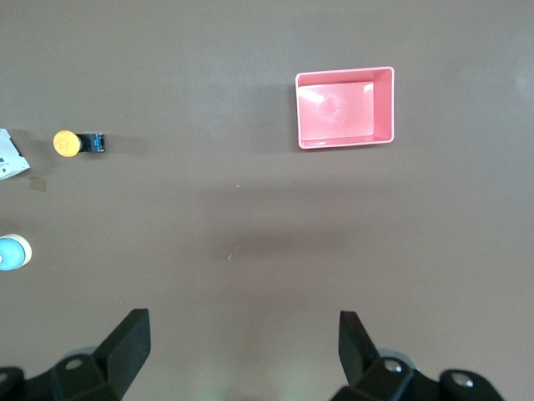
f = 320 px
Q1. Advance the TCP 0.52 m along its approach direction: would it remain short of the yellow button? (yes/no)
A1. no

Q2. I need to point straight at the yellow button. How much left/right, how much up/down?
A2. 0.283 m left, 0.108 m up

